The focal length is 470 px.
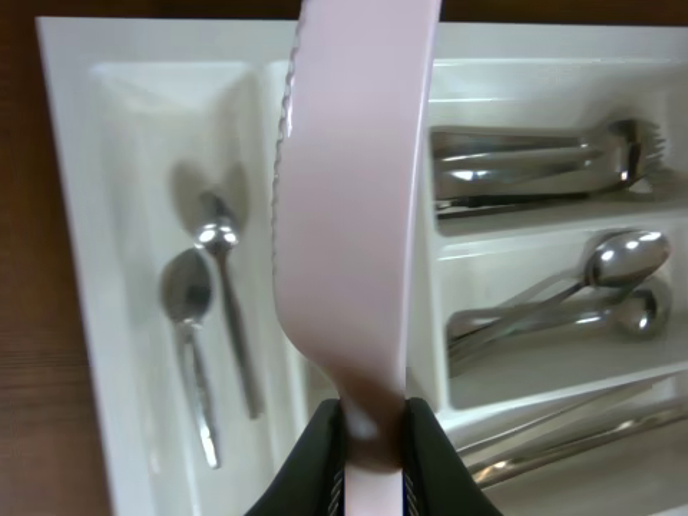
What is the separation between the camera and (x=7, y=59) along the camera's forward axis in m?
0.256

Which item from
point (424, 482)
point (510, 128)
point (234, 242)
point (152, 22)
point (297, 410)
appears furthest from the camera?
point (510, 128)

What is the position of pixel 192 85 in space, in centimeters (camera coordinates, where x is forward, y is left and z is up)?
(24.4, 7.7, 8.9)

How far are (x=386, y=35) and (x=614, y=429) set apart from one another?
36.5cm

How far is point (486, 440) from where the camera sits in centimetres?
31.6

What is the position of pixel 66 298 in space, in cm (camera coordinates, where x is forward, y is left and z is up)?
(26.9, 15.3, -2.3)

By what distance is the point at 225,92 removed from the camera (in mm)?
253

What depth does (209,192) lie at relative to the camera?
26.1cm

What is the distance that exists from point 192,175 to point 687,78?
1.094 ft

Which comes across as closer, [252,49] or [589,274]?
[252,49]

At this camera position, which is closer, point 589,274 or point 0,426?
point 0,426

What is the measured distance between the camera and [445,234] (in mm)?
261

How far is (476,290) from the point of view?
1.022 feet

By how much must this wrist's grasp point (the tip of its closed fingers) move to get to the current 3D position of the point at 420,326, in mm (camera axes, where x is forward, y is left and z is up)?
(173, -39, -6)

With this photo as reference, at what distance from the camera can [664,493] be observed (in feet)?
1.007

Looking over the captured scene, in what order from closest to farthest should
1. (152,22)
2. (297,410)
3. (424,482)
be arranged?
(424,482) < (152,22) < (297,410)

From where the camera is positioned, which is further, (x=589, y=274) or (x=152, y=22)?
(x=589, y=274)

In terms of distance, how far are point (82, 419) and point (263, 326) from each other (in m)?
0.112

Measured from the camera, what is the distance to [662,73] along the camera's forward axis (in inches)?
11.41

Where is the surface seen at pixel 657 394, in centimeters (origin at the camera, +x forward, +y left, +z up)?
(34.3, -24.4, -10.7)

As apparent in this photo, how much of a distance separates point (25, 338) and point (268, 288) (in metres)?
0.133

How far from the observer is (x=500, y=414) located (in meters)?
0.319

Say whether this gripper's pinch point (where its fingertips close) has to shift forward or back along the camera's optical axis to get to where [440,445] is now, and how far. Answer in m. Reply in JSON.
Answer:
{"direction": "back", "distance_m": 0.024}

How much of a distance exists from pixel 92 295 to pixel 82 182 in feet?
0.174

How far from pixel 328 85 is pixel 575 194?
0.948 ft

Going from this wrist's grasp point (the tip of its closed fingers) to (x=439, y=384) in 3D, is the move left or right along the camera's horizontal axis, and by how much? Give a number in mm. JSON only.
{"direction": "right", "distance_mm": 49}

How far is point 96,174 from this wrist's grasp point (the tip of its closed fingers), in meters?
0.192
